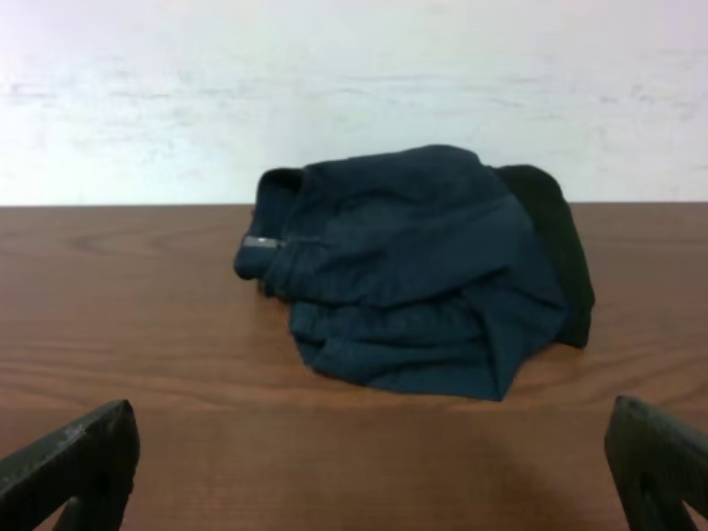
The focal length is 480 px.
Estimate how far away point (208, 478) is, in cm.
28.2
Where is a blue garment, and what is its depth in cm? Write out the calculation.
Pixel: (393, 244)
Opposite edges: (237, 252), (556, 280)
Apparent size = sqrt((556 - 237)^2 + (280 - 252)^2) = 320 px
Actual size ≈ 25.7 cm
Distance from the camera = focal length * actual size / apparent size = 480 * 25.7 / 320 = 38.5 cm
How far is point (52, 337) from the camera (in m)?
0.400
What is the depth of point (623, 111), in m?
0.567
